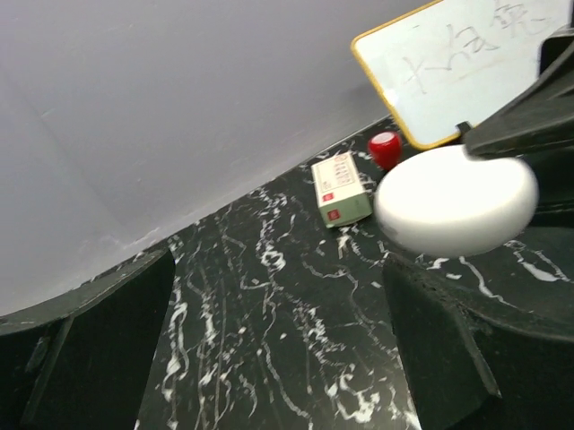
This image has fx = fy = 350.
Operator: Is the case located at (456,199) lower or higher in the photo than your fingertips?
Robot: Higher.
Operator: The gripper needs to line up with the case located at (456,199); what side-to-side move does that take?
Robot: Right by 0.056 metres.
